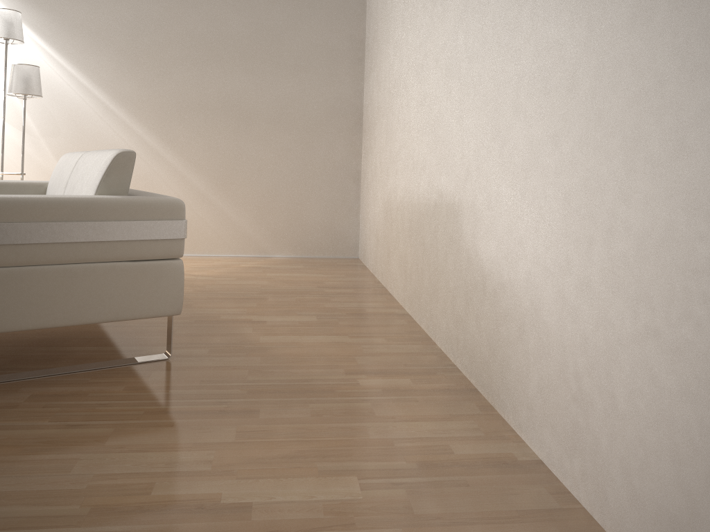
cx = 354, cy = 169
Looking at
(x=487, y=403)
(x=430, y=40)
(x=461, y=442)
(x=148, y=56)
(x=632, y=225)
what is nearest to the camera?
(x=632, y=225)

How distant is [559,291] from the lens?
4.60 feet

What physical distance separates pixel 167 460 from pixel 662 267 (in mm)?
1148

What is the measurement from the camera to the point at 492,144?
187 centimetres

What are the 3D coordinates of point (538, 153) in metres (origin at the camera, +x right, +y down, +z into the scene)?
(0.47, -0.04, 1.54)

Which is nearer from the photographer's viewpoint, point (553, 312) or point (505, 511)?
point (505, 511)

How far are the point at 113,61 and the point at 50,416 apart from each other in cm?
343

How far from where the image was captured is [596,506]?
1.22m

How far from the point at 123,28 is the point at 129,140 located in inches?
33.6

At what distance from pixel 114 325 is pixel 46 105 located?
2.57 metres

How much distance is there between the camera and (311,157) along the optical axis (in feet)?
15.6

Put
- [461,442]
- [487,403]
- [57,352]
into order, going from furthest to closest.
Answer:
[57,352]
[487,403]
[461,442]

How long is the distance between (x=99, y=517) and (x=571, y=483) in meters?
0.97

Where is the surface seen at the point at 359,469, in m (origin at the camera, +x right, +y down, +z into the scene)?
(0.01, 0.69, 1.39)

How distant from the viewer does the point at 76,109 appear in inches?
179

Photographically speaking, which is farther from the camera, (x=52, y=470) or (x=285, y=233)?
(x=285, y=233)

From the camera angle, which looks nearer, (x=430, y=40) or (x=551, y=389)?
(x=551, y=389)

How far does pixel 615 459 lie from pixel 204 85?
404 cm

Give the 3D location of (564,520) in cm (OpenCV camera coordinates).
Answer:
(42, 70, 121)

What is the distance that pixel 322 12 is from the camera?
4764 mm

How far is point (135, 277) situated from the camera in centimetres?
194

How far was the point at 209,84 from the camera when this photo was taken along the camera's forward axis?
466cm

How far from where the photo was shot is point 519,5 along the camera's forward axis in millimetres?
1694
